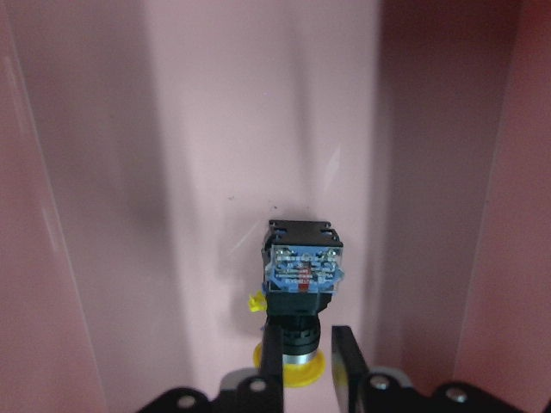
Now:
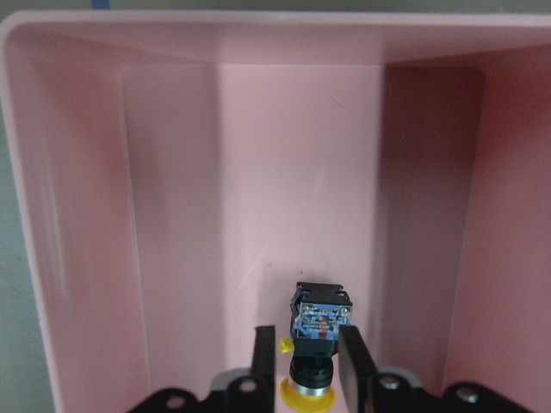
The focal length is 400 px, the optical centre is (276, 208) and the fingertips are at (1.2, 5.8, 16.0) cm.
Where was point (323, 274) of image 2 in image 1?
[304, 209]
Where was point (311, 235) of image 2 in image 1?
[285, 155]
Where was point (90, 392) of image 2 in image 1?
out of view
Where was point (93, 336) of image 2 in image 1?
out of view
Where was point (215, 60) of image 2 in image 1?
out of view
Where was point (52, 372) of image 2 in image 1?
out of view
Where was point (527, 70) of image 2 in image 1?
out of view
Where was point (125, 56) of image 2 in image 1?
out of view
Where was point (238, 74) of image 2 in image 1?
out of view
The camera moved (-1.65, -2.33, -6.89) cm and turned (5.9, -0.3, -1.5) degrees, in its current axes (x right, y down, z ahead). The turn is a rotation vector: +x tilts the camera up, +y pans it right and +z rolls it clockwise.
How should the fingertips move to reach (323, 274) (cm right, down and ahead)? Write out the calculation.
Same point in image 1: (304, 209)
Lens distortion: small
Without the rotation = (304, 209) rotated by (-5.9, 0.3, 1.5) degrees = (306, 251)
Shift in y = 251 - 274 = -23 px
Pixels from centre = 251 - 208 = 43 px
Depth = (focal length * move down - pixels from centre * move ahead) / shift = (400 * (-2.33) - 43 * (-6.89)) / (-23) = (-932 - (-296.27)) / (-23) = -635.73 / (-23) = 27.6 cm
Right of the camera = (x - centre x) * depth / focal length = (323 - 276) * 27.6 / 400 = 3.2 cm
Down from the camera = (y - centre y) * depth / focal length = (274 - 208) * 27.6 / 400 = 4.6 cm
From the fingertips = (right, down, depth) - fingertips = (3.2, 4.6, 27.6) - (1.2, 5.8, 16.0) = (2.0, -1.2, 11.6) cm
Is that point where the fingertips would close? no
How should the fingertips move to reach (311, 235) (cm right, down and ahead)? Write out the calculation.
Same point in image 1: (285, 155)
Lens distortion: small
Without the rotation = (285, 155) rotated by (-5.9, 0.3, 1.5) degrees = (288, 197)
Shift in y = 197 - 235 = -38 px
Pixels from centre = 197 - 208 = -11 px
Depth = (focal length * move down - pixels from centre * move ahead) / shift = (400 * (-2.33) - (-11) * (-6.89)) / (-38) = (-932 - 75.79) / (-38) = -1007.79 / (-38) = 26.5 cm
Right of the camera = (x - centre x) * depth / focal length = (311 - 276) * 26.5 / 400 = 2.3 cm
Down from the camera = (y - centre y) * depth / focal length = (235 - 208) * 26.5 / 400 = 1.8 cm
From the fingertips = (right, down, depth) - fingertips = (2.3, 1.8, 26.5) - (1.2, 5.8, 16.0) = (1.1, -4.0, 10.5) cm
Is that point where the fingertips would close? no
